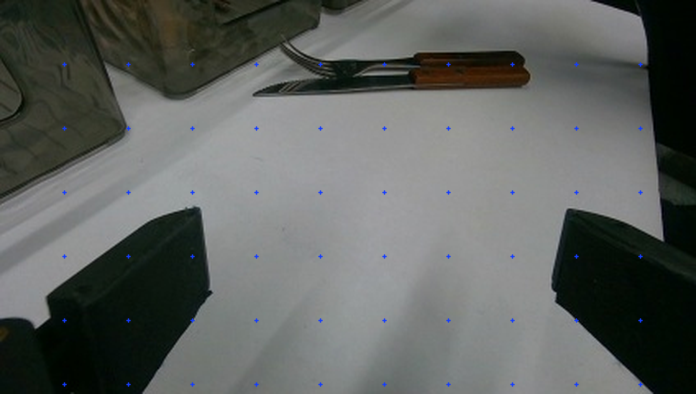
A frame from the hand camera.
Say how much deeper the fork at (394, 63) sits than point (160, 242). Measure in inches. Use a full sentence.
From the viewpoint, the fork at (394, 63) is farther than point (160, 242) by approximately 7.5 in.

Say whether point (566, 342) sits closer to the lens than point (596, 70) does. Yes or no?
Yes

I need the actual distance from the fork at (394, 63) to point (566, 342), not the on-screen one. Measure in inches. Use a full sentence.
The real-world distance between the fork at (394, 63) and point (566, 342) is approximately 8.0 in.

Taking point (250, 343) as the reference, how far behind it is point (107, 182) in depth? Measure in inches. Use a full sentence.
Behind point (250, 343), at a greater camera distance, sits point (107, 182), by 1.4 in.

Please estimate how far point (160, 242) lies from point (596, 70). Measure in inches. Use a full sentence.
The straight-line distance between point (160, 242) and point (596, 70) is 15.2 in.

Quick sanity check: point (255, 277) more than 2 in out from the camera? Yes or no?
Yes

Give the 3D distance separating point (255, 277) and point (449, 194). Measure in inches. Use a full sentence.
A string stretched from point (255, 277) to point (449, 194) would measure 4.2 in.

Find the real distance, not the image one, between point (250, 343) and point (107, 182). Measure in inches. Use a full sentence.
The Euclidean distance from point (250, 343) to point (107, 182) measures 3.9 in.

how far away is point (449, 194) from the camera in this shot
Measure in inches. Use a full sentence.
The depth at point (449, 194) is 7.4 in.

